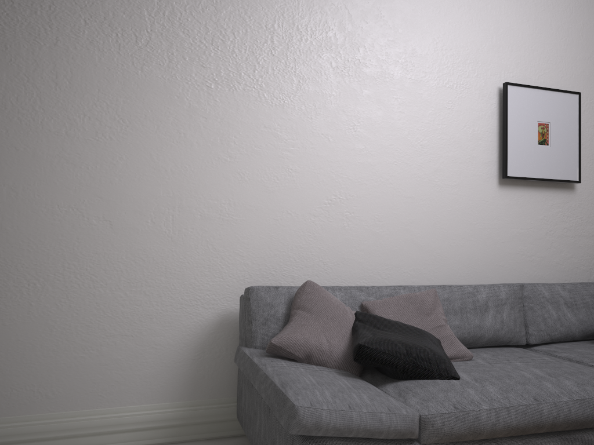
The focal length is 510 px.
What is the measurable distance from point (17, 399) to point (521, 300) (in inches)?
96.6

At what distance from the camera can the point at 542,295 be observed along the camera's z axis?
278cm

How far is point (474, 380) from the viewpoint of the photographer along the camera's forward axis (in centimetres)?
188

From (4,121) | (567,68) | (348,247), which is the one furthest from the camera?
(567,68)

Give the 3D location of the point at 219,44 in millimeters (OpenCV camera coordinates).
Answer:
(-490, -891, 2568)

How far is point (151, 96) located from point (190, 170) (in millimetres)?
391

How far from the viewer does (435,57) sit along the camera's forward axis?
2975 millimetres

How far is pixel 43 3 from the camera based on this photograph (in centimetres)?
231

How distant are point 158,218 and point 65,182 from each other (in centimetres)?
43

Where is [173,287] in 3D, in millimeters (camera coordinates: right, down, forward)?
(-692, 307, 2464)

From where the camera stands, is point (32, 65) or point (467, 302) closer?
point (32, 65)

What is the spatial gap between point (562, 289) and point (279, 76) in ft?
6.34

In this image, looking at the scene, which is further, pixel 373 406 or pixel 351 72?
pixel 351 72

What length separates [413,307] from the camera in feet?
7.87

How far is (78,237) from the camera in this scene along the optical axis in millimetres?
2334

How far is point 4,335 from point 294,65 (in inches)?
73.4

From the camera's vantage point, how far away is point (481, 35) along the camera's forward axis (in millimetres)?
3084

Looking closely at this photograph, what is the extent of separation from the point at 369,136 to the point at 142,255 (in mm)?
1337

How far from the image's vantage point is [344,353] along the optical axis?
205 cm

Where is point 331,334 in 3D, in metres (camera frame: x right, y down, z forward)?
(0.06, 0.46, 2.11)

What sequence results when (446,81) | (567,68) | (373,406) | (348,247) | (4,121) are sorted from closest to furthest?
(373,406) → (4,121) → (348,247) → (446,81) → (567,68)

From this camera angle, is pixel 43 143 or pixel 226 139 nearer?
pixel 43 143

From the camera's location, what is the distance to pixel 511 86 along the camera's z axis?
10.1ft
